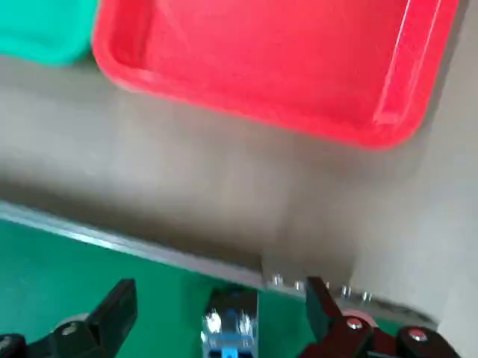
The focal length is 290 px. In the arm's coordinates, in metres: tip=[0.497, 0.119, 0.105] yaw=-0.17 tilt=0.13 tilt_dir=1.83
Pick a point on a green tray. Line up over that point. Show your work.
Green tray: pixel (45, 31)
Going straight down, the gripper lands at: (237, 242)
Gap right in the picture ≈ -0.172 m
Gap up in the picture ≈ 0.193 m
Picture right, in the arm's axes = (cos(yaw), sin(yaw)) = (cos(-0.17), sin(-0.17)) = (0.986, -0.169)
Picture up, in the arm's axes = (-sin(yaw), cos(yaw)) = (0.169, 0.986)
Move = gap right × picture right + gap up × picture up = -0.172 × (0.986, -0.169) + 0.193 × (0.169, 0.986) = (-0.137, 0.219) m
New position = tip + move = (0.497, 0.119) + (-0.137, 0.219) = (0.360, 0.338) m
Length of the move = √((-0.137)² + 0.219²) = 0.258 m
Lined up already (within 0.02 m)? 0.258 ≥ 0.02, so no
